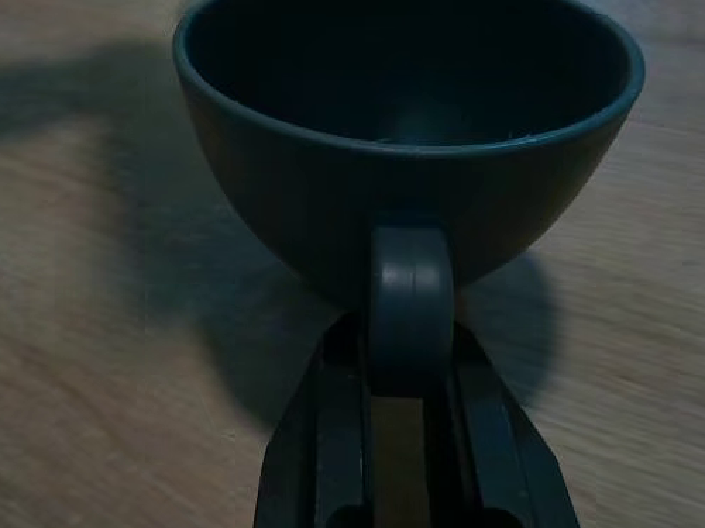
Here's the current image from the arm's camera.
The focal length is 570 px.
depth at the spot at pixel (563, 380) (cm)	13.9
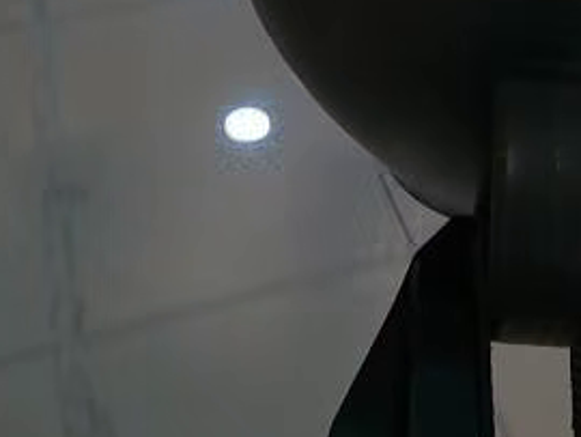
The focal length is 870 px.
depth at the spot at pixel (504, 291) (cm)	7.6
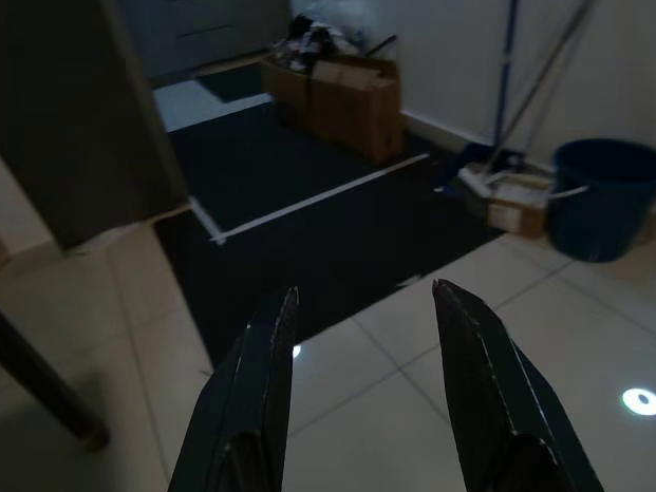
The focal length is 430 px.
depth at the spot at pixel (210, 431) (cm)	6.7
